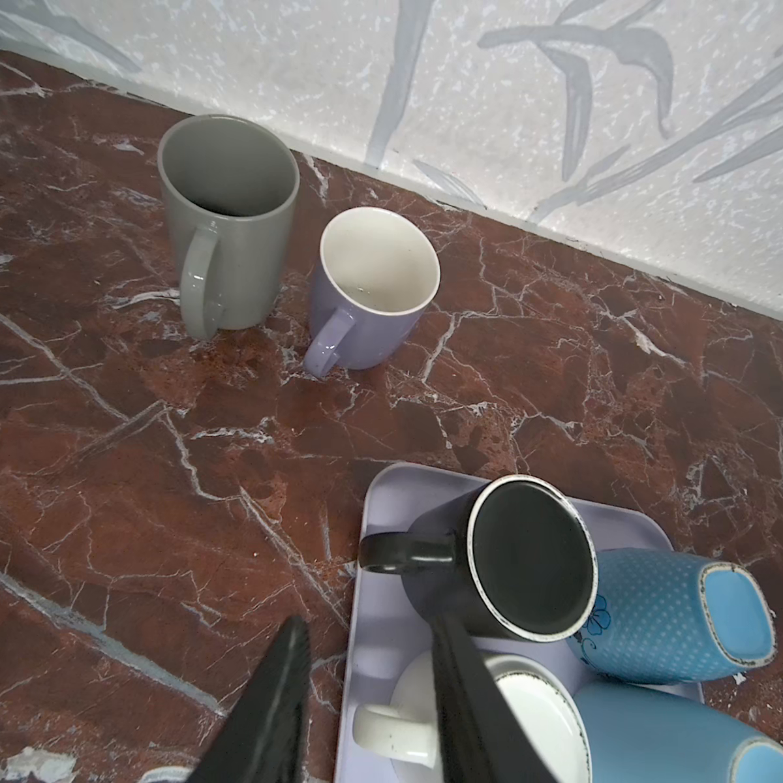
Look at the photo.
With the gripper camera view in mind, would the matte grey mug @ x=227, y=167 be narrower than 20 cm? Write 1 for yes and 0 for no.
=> 1
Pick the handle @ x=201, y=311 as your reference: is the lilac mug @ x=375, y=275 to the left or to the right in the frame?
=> right
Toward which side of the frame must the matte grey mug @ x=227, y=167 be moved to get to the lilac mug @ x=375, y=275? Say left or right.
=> right
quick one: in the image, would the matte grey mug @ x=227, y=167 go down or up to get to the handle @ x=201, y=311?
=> down
